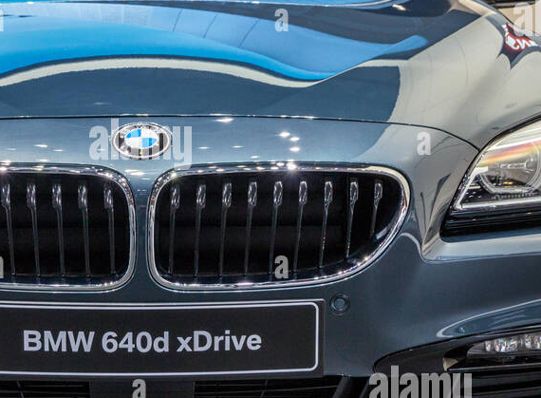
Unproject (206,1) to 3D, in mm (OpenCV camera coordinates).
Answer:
(-122, -376, 2130)

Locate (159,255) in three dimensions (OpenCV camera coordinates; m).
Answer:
(-0.15, 0.08, 1.56)

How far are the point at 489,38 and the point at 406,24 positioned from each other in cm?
14

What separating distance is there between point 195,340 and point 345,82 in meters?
0.46

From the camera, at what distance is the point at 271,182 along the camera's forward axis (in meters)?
1.59

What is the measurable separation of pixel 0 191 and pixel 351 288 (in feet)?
1.67

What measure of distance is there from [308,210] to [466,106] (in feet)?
1.01

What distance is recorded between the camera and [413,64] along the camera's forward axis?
5.92ft

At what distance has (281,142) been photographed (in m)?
1.59

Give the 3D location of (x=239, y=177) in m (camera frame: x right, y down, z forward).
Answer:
(-0.04, -0.03, 1.58)

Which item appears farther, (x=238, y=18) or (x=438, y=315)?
(x=238, y=18)

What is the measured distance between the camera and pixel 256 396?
1.61 meters

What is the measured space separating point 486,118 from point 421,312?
0.32 m

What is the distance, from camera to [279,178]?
1.59 metres

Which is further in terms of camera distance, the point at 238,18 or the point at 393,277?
the point at 238,18

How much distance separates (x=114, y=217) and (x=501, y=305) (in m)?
0.56

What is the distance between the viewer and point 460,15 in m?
2.13

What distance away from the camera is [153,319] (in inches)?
60.5

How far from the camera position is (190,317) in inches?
60.8

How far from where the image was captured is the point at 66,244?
61.2 inches
